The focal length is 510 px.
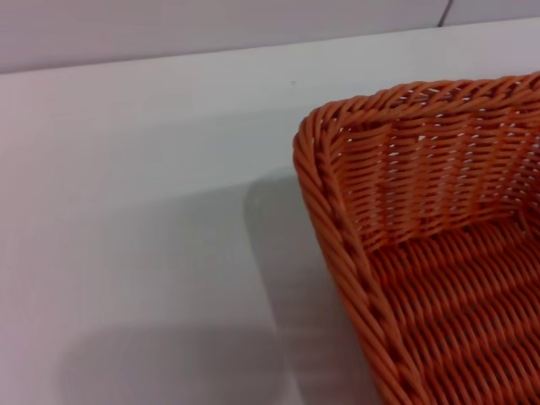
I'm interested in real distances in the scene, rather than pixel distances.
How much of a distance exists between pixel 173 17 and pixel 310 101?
116mm

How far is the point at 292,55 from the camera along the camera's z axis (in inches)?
16.45

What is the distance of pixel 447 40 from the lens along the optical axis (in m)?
0.452

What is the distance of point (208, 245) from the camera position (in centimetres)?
31.0

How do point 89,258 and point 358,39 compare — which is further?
point 358,39

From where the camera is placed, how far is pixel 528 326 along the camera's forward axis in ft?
0.988

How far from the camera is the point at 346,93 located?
394mm

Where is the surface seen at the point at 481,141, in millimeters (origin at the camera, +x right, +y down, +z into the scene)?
(130, -38, 311)

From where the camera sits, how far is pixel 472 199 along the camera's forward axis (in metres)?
0.339

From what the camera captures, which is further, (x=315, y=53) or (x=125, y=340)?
(x=315, y=53)

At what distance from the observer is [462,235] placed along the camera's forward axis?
340mm

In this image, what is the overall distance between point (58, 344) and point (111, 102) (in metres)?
0.176

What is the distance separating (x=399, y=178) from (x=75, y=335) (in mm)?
202

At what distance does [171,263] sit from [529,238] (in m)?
0.234

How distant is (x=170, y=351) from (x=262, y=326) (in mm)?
51

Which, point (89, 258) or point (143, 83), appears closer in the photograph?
point (89, 258)

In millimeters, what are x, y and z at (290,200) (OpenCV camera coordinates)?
(17, -3, 336)

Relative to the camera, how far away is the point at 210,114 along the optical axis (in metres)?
0.370

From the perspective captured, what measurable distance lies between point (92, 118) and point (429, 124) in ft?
0.728

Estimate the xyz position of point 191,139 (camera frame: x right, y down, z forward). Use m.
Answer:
(-0.050, -0.045, 0.355)

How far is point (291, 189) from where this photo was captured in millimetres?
341
